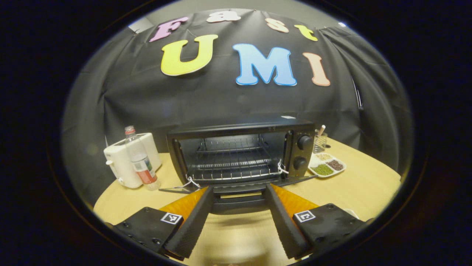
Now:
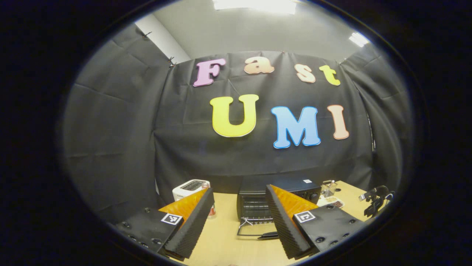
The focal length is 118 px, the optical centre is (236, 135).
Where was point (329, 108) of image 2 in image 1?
[304, 54]
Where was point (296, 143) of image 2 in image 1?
[266, 80]
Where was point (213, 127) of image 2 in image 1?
[161, 68]
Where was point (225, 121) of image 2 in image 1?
[175, 60]
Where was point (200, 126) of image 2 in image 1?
[147, 72]
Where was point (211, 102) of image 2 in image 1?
[163, 48]
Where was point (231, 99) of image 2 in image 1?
[185, 41]
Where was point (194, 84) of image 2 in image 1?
[151, 40]
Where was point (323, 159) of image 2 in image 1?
[302, 105]
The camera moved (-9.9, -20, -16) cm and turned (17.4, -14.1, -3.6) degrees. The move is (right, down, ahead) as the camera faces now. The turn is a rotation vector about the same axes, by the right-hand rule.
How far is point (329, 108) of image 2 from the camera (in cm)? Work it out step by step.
In image 1: (304, 54)
Lens distortion: too large to triangulate
Depth ≈ 71.9 cm
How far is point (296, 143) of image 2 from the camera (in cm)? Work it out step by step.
In image 1: (266, 80)
Lens distortion: too large to triangulate
Depth ≈ 73.1 cm
